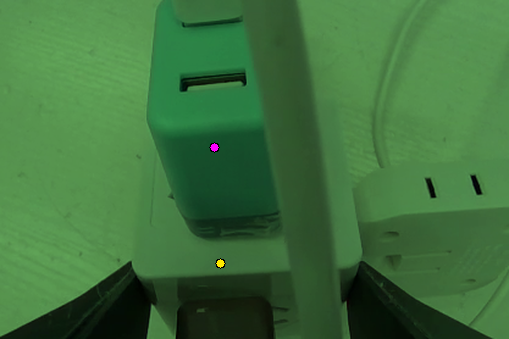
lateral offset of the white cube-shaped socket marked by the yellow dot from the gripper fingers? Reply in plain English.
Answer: Roughly 8 millimetres to the left for the white cube-shaped socket marked by the yellow dot.
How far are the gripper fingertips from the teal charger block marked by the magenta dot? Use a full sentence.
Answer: The fingertips are 55 millimetres from the teal charger block marked by the magenta dot.
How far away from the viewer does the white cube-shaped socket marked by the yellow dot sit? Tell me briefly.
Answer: 131 millimetres.
